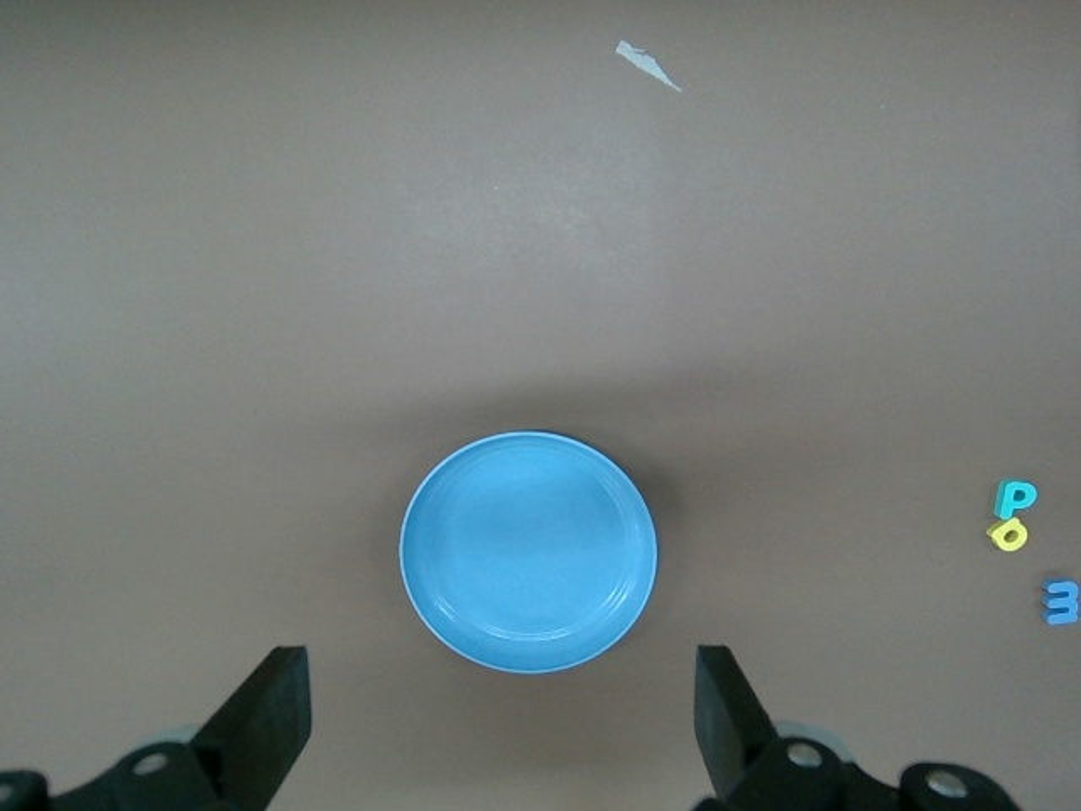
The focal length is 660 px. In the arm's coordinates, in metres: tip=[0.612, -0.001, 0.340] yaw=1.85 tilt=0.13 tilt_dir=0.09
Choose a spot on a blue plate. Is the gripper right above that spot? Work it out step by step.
Blue plate: pixel (527, 551)
Spot straight below the gripper: (543, 399)
Error right in the image ~ -0.014 m
Error up in the image ~ -0.121 m
Image right, in the arm's axes = (cos(yaw), sin(yaw)) = (cos(1.85), sin(1.85)) = (-0.276, 0.961)
Image up, in the arm's axes = (-sin(yaw), cos(yaw)) = (-0.961, -0.276)
Move = error right * image right + error up * image up = -0.014 * (-0.276, 0.961) + (-0.121) * (-0.961, -0.276) = (0.120, 0.020) m
Goal = tip + move = (0.612, -0.001) + (0.120, 0.020) = (0.732, 0.019) m
Length of the move = sqrt(0.120**2 + 0.020**2) = 0.122 m
Lined up (within 0.02 m)? 0.122 >= 0.02, so no
